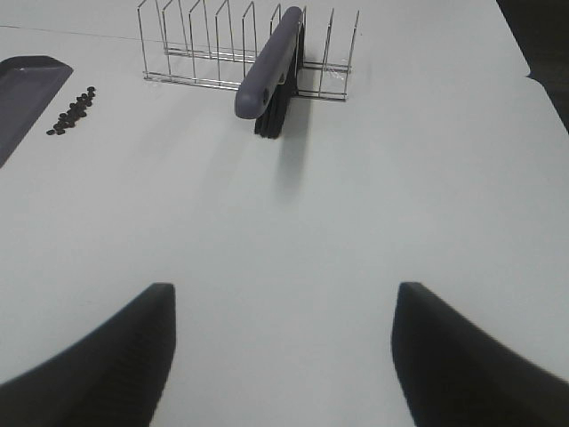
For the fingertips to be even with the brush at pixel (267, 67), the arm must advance 38.1 cm.
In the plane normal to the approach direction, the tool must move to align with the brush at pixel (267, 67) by 1.0 cm to the left and 3.4 cm up.
